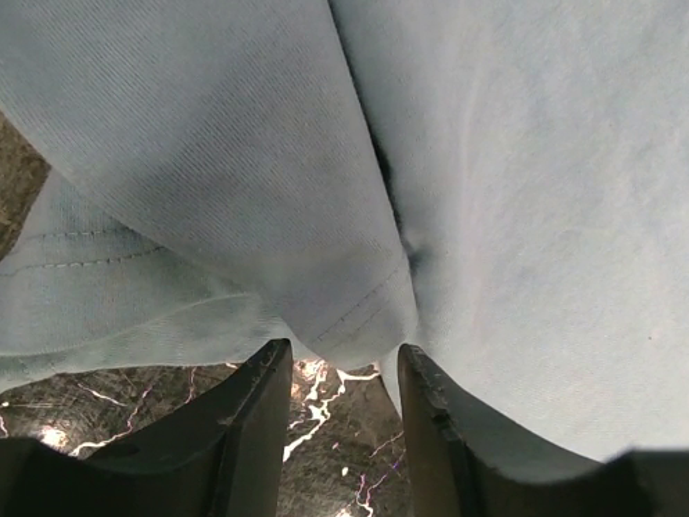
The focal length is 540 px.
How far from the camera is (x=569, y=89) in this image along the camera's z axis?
170 mm

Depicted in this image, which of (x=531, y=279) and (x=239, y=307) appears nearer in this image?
(x=239, y=307)

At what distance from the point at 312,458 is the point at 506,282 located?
9.7 cm

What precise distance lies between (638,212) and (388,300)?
4.38 inches

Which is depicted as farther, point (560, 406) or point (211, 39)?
point (560, 406)

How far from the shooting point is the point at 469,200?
0.17 m

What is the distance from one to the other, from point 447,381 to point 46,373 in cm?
10.5

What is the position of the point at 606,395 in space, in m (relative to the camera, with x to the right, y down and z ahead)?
(0.118, 0.062, 0.238)

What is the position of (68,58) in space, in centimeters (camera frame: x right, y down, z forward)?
(-5.2, -3.8, 10.5)

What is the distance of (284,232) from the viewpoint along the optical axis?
13.2 cm

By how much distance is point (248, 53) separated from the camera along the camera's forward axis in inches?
4.53

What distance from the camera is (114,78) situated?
0.11 m

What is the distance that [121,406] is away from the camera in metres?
0.16

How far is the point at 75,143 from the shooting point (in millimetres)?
110

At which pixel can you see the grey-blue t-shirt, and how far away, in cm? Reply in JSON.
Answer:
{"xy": [530, 161], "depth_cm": 17.6}

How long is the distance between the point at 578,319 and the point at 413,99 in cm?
11.9

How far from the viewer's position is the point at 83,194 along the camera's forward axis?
0.12 metres

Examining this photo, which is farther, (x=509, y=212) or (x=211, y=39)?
(x=509, y=212)
